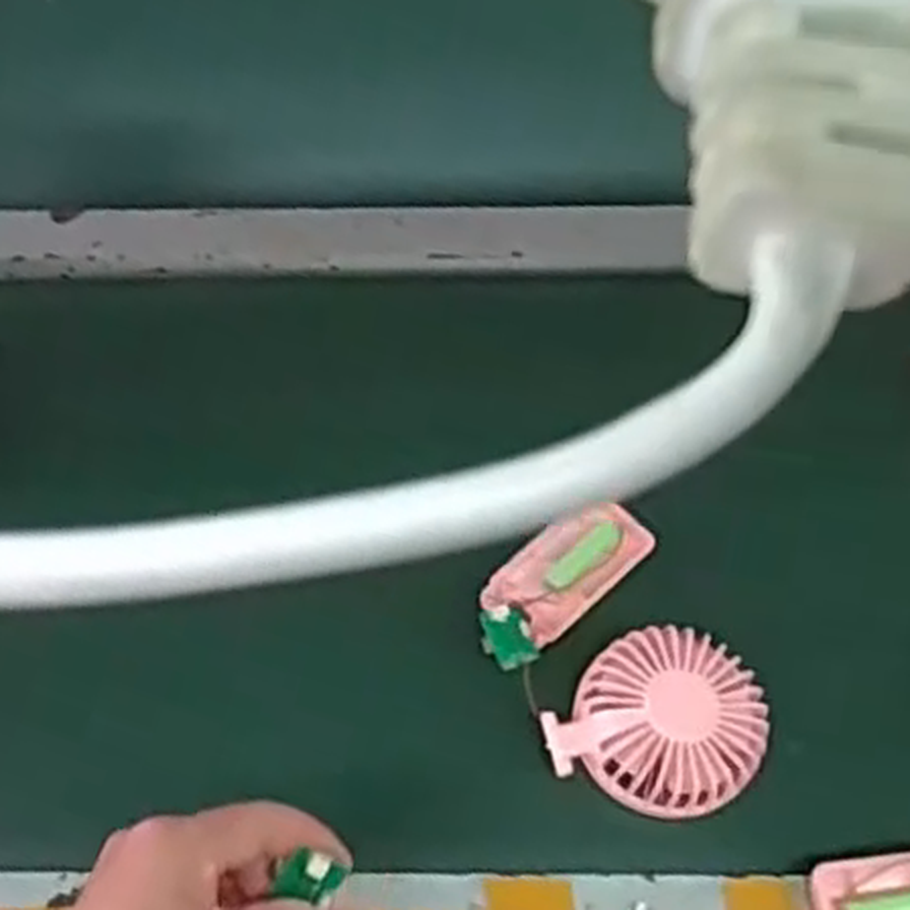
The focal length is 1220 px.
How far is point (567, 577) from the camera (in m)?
0.617
